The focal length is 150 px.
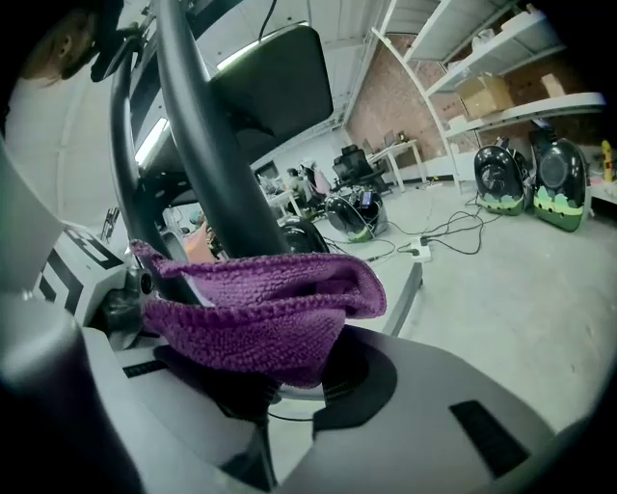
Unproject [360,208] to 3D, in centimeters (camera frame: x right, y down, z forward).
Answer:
(38.6, -28.4, 98.2)

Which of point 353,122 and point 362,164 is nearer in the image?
point 362,164

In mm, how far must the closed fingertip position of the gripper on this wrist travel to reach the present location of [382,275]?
614

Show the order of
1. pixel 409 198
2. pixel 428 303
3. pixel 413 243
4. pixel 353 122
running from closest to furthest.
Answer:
pixel 428 303, pixel 413 243, pixel 409 198, pixel 353 122

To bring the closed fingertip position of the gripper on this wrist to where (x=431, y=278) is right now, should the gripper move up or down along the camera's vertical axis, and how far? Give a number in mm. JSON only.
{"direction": "down", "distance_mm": 57}

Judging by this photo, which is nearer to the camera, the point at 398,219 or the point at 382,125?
the point at 398,219

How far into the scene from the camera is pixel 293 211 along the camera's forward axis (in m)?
2.844

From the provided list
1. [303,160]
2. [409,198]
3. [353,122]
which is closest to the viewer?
[409,198]

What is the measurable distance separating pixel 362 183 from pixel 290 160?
3.174m

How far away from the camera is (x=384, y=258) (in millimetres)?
719

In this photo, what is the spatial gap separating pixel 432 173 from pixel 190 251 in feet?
12.341

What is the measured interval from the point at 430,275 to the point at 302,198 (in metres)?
2.507

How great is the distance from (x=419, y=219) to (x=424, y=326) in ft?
3.016

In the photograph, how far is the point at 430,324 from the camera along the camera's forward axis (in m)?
0.298

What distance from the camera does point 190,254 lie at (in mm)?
1473

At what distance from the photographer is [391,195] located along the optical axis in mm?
2169

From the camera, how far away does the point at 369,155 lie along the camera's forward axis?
9.876 feet

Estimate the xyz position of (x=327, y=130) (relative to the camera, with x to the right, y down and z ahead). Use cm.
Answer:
(71.4, -398.6, 408.8)

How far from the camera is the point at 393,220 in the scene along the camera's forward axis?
1.141 metres

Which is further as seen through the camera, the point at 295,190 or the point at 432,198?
the point at 295,190

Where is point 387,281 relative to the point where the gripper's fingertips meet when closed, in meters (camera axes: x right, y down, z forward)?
(0.348, 0.085, 0.452)

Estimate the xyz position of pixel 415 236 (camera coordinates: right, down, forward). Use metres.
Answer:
(0.652, -0.070, 0.740)

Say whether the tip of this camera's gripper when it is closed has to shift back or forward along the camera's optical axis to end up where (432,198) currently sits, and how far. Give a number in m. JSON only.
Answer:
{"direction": "forward", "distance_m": 1.071}

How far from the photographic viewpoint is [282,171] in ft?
14.982

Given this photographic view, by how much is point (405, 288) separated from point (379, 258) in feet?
1.390

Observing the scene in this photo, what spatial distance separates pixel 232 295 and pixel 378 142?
4134 mm

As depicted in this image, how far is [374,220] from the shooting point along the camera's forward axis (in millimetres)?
964
